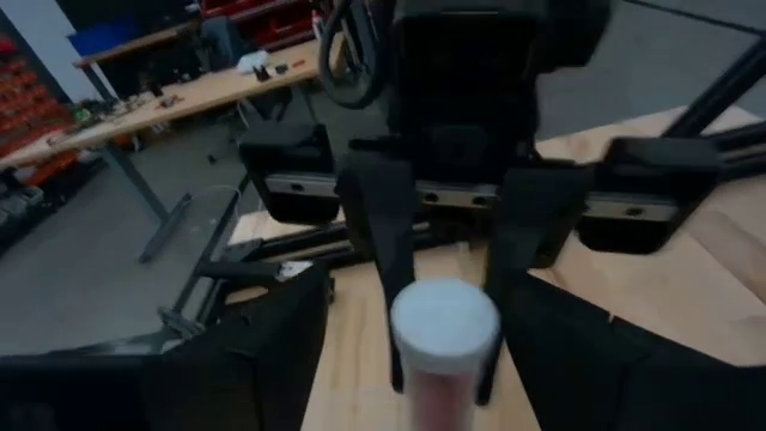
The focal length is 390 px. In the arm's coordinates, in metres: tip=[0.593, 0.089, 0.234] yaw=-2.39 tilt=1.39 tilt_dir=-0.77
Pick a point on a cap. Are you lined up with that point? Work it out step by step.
Cap: pixel (443, 326)
Where the gripper would land if lowered straight down: (421, 287)
Offset right in the image ≈ 0.004 m
Offset up in the image ≈ -0.013 m
Image right, in the arm's axes = (cos(yaw), sin(yaw)) = (cos(-2.39), sin(-2.39)) = (-0.731, -0.683)
Image up, in the arm's axes = (-sin(yaw), cos(yaw)) = (0.683, -0.731)
Move = offset right × image right + offset up × image up = 0.004 × (-0.731, -0.683) + (-0.013) × (0.683, -0.731) = (-0.012, 0.007) m
Goal = tip + move = (0.593, 0.089) + (-0.012, 0.007) = (0.581, 0.096) m
Length of the move = √((-0.012)² + 0.007²) = 0.014 m
Lined up (within 0.02 m)? 0.014 < 0.02, so yes
